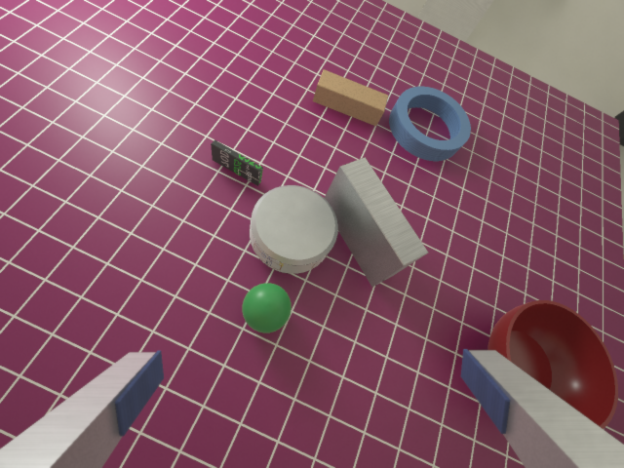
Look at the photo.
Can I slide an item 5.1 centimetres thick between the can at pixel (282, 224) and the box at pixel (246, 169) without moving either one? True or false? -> False.
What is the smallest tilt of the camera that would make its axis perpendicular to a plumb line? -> 63 deg.
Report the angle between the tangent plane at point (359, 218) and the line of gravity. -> 0 deg.
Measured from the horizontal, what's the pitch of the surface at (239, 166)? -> 89 deg.
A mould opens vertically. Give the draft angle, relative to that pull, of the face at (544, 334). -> 42 deg.
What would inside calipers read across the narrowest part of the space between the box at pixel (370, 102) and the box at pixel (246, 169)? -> 14.1 centimetres.
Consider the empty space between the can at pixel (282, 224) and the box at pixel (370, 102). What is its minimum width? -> 14.7 centimetres.
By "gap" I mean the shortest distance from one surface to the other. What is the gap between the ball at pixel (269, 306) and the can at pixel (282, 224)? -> 1.9 centimetres.
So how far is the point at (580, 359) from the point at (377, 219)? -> 25.6 centimetres.
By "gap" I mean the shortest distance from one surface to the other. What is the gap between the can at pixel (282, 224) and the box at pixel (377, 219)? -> 0.8 centimetres.
